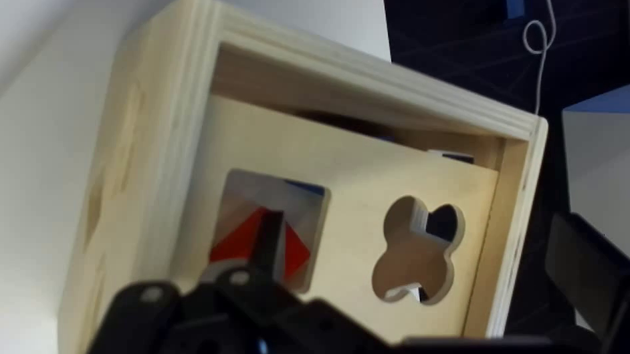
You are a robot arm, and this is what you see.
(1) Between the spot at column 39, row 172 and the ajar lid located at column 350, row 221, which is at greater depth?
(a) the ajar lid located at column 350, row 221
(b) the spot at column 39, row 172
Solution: b
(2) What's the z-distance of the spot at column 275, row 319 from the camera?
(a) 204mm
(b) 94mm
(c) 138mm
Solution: b
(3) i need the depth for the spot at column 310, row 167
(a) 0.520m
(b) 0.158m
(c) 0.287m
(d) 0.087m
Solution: b
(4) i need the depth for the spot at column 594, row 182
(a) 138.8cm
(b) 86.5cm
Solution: a
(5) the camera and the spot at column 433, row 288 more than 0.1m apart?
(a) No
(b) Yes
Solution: b
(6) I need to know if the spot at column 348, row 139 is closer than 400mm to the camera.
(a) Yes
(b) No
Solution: a
